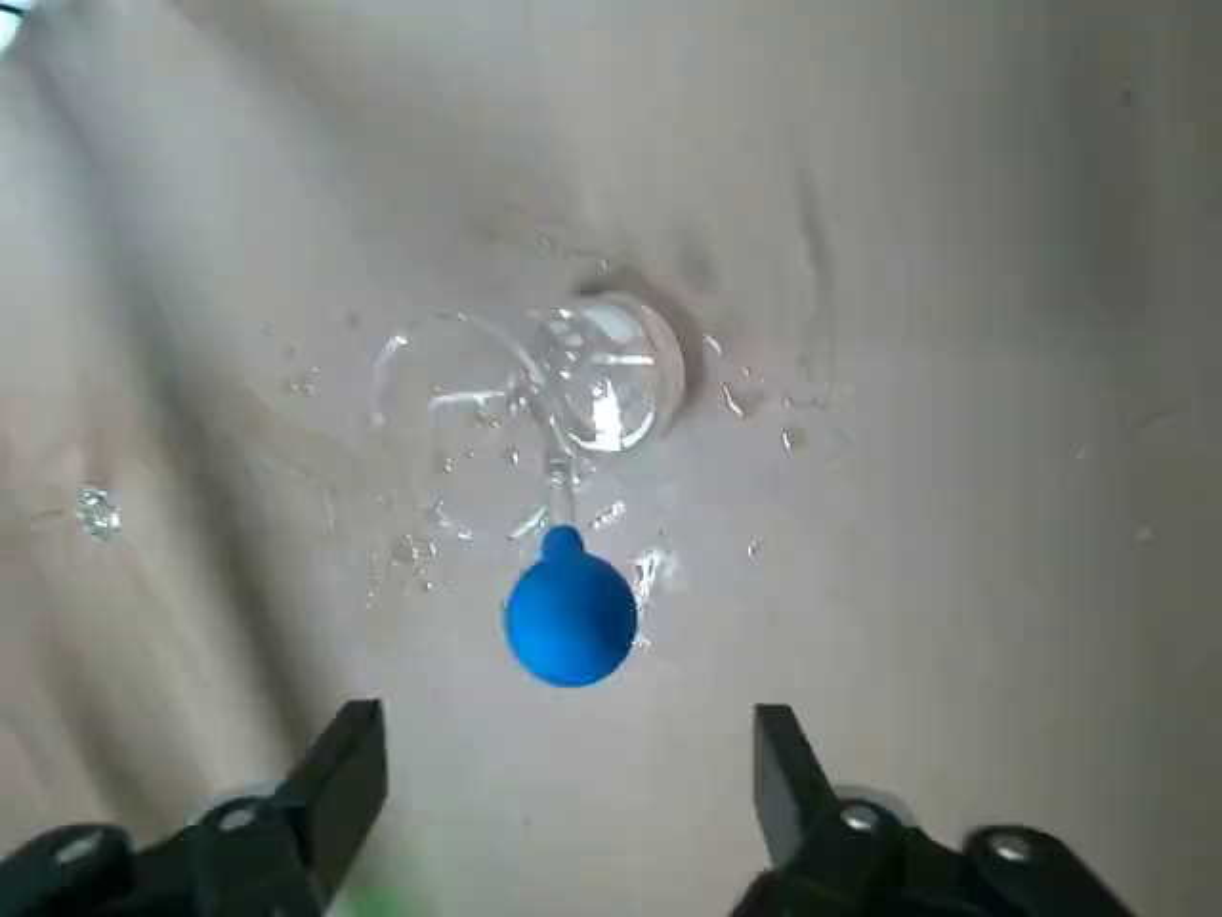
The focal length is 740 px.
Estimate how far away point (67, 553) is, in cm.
74.9
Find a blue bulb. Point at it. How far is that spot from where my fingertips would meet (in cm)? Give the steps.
Where the fingertips would meet: at (573, 720), depth: about 15.6 cm
Blue bulb: at (569, 610), depth: about 17.3 cm
Ahead = object depth - fingertip depth = 17.3 - 15.6 = 1.7 cm
Right of the fingertips: about -0.2 cm
Down from the fingertips: about -2.0 cm
Total distance = sqrt(ahead^2 + right^2 + down^2) = sqrt(1.7^2 + (-0.2)^2 + (-2.0)^2) = 2.6 cm
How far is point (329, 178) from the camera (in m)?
0.443
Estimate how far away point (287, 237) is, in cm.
47.4
